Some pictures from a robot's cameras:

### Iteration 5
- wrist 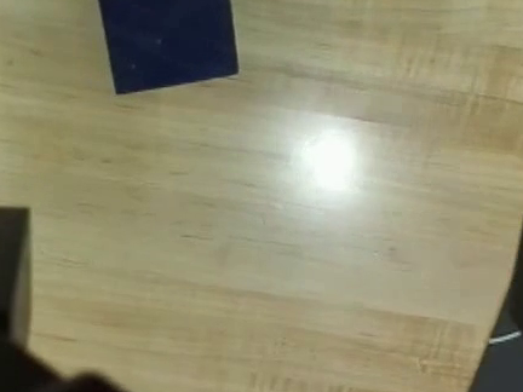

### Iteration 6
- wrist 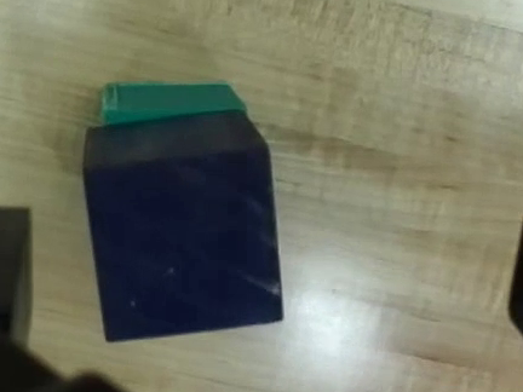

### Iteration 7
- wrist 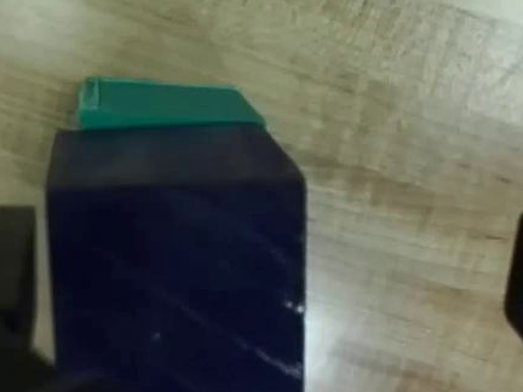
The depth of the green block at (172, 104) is 22.9 centimetres.
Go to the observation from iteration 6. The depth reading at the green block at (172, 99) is 29.7 centimetres.
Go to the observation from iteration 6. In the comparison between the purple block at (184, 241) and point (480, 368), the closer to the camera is the purple block at (184, 241).
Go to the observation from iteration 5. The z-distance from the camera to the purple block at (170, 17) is 33.0 centimetres.
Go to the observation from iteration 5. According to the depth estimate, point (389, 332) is 53.1 centimetres from the camera.
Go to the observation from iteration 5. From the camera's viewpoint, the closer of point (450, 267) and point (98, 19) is point (98, 19).
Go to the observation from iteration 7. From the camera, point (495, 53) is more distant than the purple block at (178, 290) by 10.4 centimetres.
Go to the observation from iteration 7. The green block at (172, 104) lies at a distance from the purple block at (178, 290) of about 7.7 centimetres.
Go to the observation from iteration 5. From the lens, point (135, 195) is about 46.7 centimetres away.
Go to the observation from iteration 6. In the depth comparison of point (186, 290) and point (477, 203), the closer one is point (186, 290).
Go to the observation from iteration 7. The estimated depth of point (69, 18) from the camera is 24.5 centimetres.
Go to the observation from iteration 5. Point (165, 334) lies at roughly 50.7 centimetres from the camera.
